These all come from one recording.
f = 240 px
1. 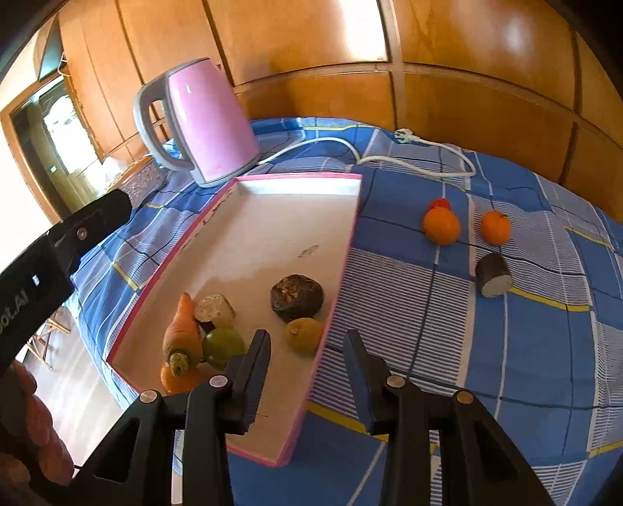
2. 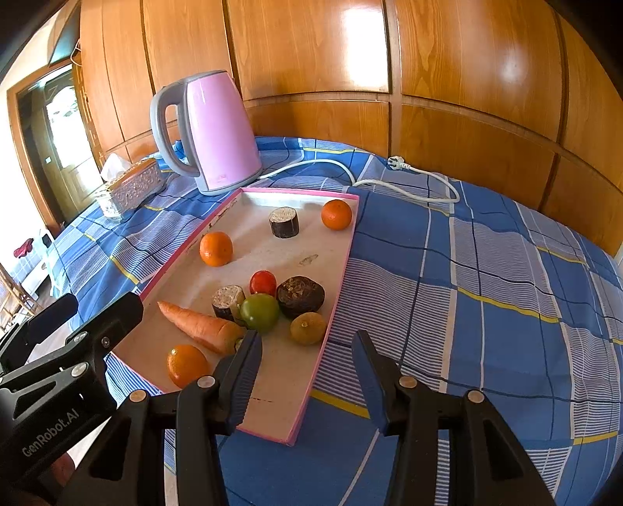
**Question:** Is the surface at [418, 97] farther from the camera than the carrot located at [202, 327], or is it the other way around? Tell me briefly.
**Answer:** The surface at [418, 97] is more distant.

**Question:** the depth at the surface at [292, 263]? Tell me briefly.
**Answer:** I'd estimate 25.8 cm.

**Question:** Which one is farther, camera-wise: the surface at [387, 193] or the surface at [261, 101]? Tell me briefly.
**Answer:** It's the surface at [261, 101].

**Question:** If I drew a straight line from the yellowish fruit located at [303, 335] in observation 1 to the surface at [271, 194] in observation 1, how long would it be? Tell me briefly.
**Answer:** Close to 22.3 cm.

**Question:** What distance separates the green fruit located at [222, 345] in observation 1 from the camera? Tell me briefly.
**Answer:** Somewhere near 15.3 cm.

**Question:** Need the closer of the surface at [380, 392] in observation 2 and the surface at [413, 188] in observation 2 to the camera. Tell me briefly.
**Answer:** The surface at [380, 392] in observation 2.

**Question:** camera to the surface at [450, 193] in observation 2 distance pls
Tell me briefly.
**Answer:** Roughly 35.1 cm.

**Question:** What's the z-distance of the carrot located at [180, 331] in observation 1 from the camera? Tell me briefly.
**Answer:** It's about 14.2 cm away.

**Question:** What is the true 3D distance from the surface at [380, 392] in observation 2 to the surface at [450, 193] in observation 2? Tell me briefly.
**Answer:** I'd say 40.3 cm.

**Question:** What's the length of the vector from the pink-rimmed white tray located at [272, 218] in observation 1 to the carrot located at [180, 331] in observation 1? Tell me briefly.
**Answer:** I get 17.7 cm.

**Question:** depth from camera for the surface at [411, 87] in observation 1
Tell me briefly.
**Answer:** Maybe 30.3 cm.

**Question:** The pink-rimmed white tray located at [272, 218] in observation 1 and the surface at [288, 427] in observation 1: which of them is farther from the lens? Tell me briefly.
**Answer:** The pink-rimmed white tray located at [272, 218] in observation 1, it's more distant.

